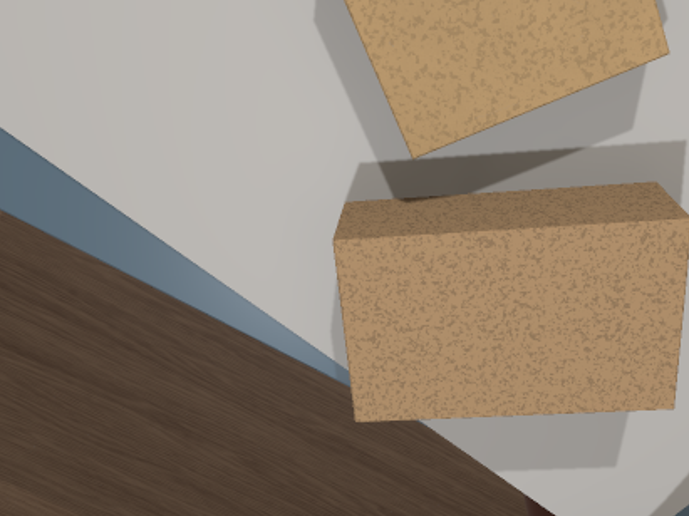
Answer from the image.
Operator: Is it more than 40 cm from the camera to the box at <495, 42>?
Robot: No
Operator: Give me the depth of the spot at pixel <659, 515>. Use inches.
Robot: 14.6
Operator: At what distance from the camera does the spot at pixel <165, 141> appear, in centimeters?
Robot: 31.8
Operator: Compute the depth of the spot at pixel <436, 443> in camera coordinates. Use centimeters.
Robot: 136.1
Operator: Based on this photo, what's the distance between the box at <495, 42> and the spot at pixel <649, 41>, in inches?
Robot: 2.2
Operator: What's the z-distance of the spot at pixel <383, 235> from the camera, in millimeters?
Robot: 276
